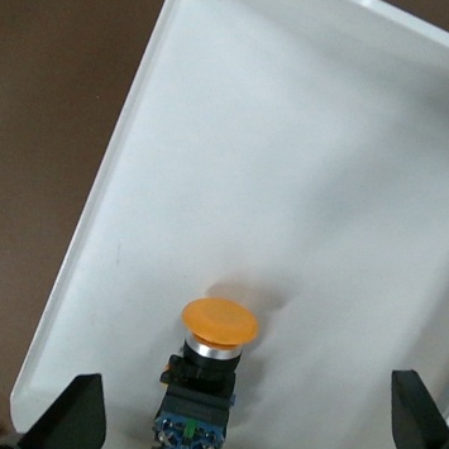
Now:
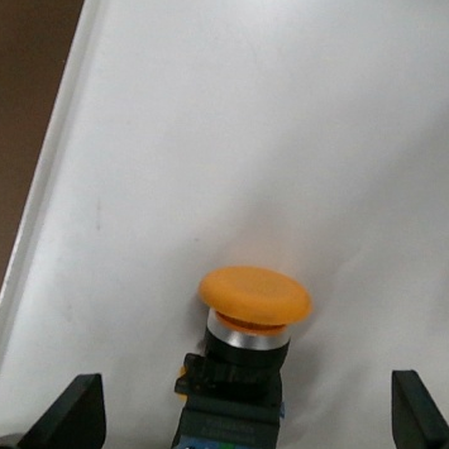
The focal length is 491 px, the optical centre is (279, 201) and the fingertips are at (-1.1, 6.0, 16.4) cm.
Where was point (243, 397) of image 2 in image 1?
[206, 389]
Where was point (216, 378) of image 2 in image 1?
[188, 375]
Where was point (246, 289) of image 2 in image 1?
[213, 316]
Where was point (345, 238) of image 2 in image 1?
[291, 284]
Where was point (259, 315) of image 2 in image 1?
[220, 336]
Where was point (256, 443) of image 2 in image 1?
[211, 421]
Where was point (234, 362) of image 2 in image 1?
[201, 365]
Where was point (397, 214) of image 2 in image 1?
[329, 270]
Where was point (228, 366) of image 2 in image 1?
[196, 367]
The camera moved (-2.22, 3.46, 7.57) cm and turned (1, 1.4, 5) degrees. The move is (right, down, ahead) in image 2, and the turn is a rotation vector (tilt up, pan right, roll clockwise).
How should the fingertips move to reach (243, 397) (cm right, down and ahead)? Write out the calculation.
In image 1: (206, 389)
Lens distortion: small
With the camera's turn undone = (206, 389) rotated by (-1, -1.4, -5) degrees = (210, 406)
Shift in x = 210 - 243 = -33 px
Pixels from centre = 210 - 279 = -69 px
Depth = (focal length * move right - pixels from centre * move ahead) / shift = (491 * (-2.22) - (-69) * 7.57) / (-33) = (-1090.02 - (-522.33)) / (-33) = -567.69 / (-33) = 17.2 cm
Right of the camera = (x - centre x) * depth / focal length = (243 - 279) * 17.2 / 491 = -1.3 cm
Down from the camera = (y - centre y) * depth / focal length = (397 - 201) * 17.2 / 491 = 6.9 cm
From the fingertips = (right, down, depth) - fingertips = (-1.3, 6.9, 17.2) - (-1.1, 6.0, 16.4) = (-0.2, 0.9, 0.8) cm
Between the fingers? maybe
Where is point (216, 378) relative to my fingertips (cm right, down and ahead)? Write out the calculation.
In image 1: (188, 375)
Lens distortion: small
With the camera's turn undone = (188, 375) rotated by (-1, -1.4, -5) degrees = (191, 393)
Shift in x = 191 - 216 = -25 px
Pixels from centre = 191 - 279 = -88 px
Depth = (focal length * move right - pixels from centre * move ahead) / shift = (491 * (-2.22) - (-88) * 7.57) / (-25) = (-1090.02 - (-666.16)) / (-25) = -423.86 / (-25) = 17.0 cm
Right of the camera = (x - centre x) * depth / focal length = (216 - 279) * 17.0 / 491 = -2.2 cm
Down from the camera = (y - centre y) * depth / focal length = (378 - 201) * 17.0 / 491 = 6.1 cm
From the fingertips = (right, down, depth) - fingertips = (-2.2, 6.1, 17.0) - (-1.1, 6.0, 16.4) = (-1.1, 0.1, 0.6) cm
Between the fingers? maybe
